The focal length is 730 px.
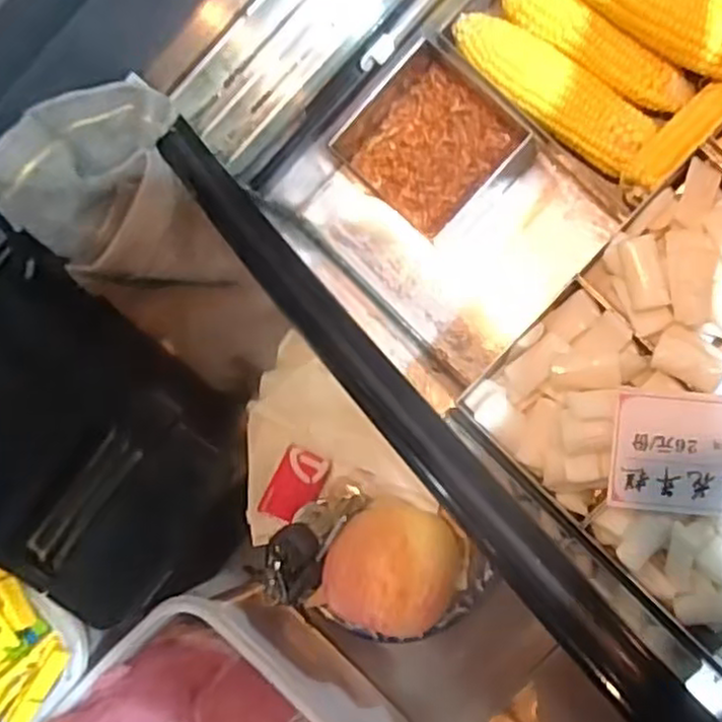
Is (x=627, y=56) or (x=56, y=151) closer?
(x=56, y=151)

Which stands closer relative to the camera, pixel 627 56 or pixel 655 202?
pixel 655 202

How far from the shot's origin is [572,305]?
488 millimetres

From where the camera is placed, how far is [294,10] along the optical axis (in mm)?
560

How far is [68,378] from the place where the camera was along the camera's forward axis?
50.4cm

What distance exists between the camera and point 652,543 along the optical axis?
449mm

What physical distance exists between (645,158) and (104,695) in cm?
53.2

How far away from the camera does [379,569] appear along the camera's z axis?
1.452 feet

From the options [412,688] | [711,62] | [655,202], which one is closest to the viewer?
[655,202]

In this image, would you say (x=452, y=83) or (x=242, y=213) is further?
(x=452, y=83)

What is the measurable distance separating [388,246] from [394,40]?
6.76 inches

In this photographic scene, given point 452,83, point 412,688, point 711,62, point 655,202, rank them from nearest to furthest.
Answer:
point 655,202 → point 711,62 → point 412,688 → point 452,83

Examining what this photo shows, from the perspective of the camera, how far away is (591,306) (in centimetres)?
48.0

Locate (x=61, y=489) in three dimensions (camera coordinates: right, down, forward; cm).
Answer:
(-17.7, 8.1, 51.3)

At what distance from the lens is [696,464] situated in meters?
0.44

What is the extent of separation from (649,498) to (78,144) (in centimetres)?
42.5

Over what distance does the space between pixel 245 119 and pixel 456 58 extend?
0.19 m

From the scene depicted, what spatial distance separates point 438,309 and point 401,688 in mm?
315

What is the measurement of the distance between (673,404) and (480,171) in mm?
292

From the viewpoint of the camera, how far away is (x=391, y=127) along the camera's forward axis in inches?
25.97

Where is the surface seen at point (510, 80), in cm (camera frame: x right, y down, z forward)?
(12.8, -23.0, 59.2)

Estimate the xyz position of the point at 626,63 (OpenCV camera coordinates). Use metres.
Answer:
(0.218, -0.242, 0.565)

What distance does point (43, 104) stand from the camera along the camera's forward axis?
48.9cm
